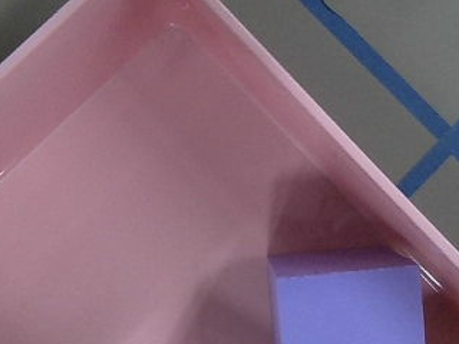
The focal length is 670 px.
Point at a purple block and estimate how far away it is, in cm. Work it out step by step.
Position in the image: (347, 306)
Endpoints: (277, 340), (421, 326)
Span in the image = √((421 - 277)² + (340 - 326)²) = 145 px
Actual span ≈ 6.3 cm
Depth = focal length × actual span / span in the image = 670 × 6.3 / 145 = 29.1 cm
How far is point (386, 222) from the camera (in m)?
0.317
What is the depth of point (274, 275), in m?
0.296
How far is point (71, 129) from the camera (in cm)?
33.0
